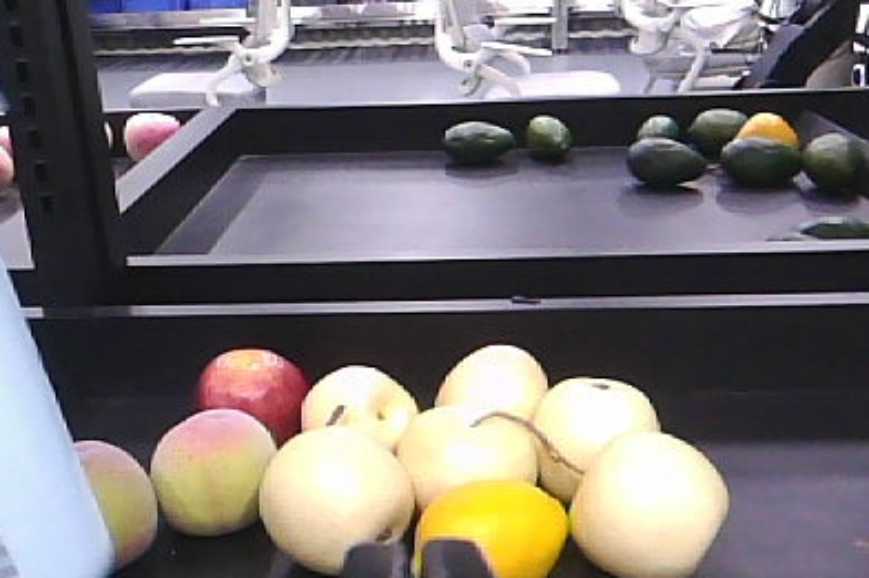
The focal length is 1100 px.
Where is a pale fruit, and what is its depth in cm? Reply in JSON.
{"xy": [338, 492], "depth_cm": 58.7}
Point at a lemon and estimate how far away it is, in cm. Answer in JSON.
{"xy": [515, 521], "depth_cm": 56.9}
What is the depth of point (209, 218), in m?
1.302
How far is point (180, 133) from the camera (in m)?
1.421
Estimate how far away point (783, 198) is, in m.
1.274
